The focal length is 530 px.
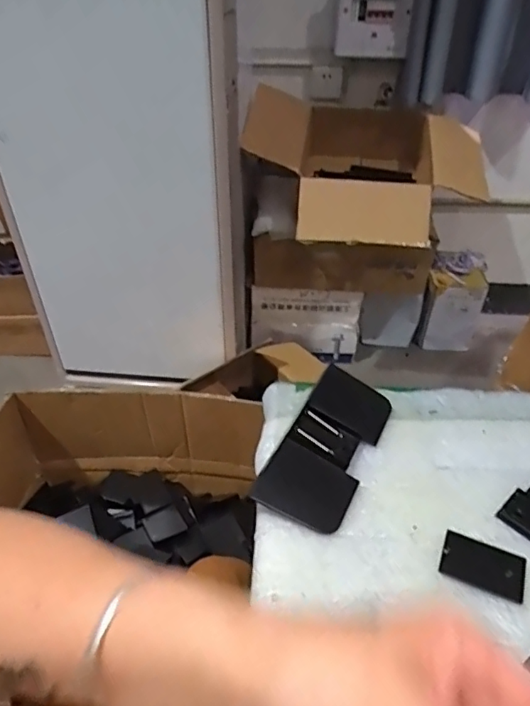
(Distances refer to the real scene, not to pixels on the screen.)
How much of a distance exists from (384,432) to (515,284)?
1616 mm

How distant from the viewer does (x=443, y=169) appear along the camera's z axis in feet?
4.270

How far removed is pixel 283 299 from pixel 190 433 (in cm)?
66.6

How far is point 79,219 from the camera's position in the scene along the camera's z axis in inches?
55.22

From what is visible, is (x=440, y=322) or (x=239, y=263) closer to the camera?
(x=239, y=263)

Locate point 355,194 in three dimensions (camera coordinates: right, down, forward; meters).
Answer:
(0.209, -0.365, 1.215)

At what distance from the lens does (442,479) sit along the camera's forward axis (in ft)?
1.416

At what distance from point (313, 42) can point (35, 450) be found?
120.8 cm

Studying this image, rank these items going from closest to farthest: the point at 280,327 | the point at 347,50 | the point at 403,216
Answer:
the point at 403,216, the point at 347,50, the point at 280,327

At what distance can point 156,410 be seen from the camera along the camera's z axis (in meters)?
1.025

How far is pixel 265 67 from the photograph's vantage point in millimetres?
1360

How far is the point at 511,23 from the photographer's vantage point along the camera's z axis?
1277 millimetres

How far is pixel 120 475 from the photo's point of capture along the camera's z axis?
1.147 m

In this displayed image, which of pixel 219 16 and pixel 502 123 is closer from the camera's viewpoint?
pixel 219 16

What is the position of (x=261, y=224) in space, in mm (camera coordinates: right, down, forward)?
(-9, -349, 1432)

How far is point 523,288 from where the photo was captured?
1.855 meters

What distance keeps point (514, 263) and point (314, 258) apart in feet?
2.636

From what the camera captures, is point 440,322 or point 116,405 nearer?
point 116,405

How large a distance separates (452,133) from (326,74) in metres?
0.379

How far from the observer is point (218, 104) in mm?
1090

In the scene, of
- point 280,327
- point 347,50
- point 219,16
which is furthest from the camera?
point 280,327

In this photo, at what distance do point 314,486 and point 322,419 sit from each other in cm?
6.4

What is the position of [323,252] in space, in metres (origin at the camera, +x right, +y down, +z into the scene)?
(0.159, -0.272, 1.426)
